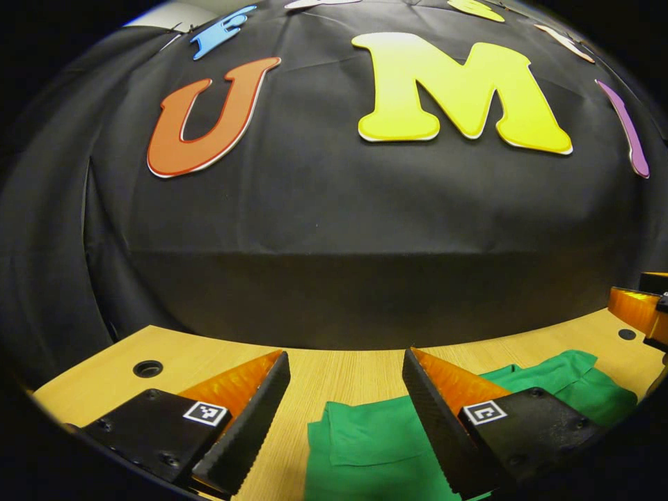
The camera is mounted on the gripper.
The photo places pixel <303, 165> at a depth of 256 mm.
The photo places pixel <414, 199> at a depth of 255 mm.
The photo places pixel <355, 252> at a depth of 272 mm.
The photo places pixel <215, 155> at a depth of 272 mm.
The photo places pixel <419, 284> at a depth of 281 mm.
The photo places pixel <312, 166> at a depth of 256 mm.
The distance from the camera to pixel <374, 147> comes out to 248 mm.
